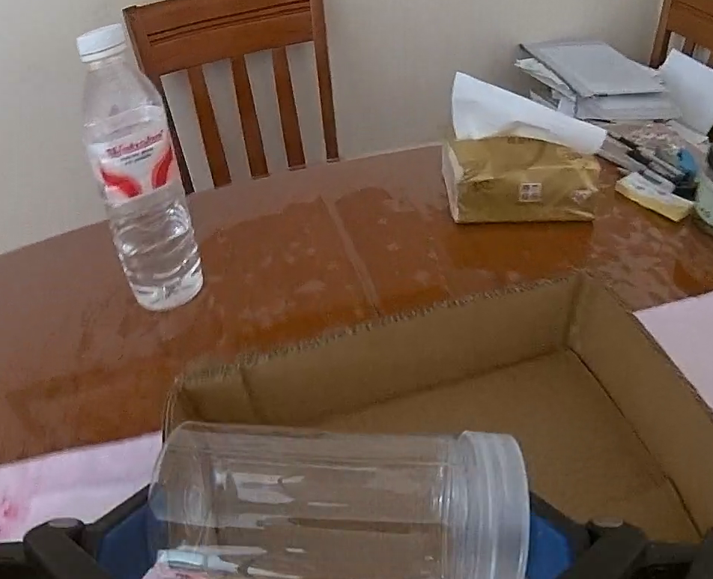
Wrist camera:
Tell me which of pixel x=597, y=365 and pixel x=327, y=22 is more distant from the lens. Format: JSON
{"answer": "pixel x=327, y=22"}

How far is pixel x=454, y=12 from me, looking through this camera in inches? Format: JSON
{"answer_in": 45.6}

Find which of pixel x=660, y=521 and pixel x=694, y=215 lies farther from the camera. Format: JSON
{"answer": "pixel x=694, y=215"}

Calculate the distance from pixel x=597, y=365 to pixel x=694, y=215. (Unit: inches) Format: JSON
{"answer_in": 10.7}

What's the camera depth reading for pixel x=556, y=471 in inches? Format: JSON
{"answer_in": 11.2}

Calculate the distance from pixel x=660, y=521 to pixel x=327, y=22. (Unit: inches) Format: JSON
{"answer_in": 44.1}

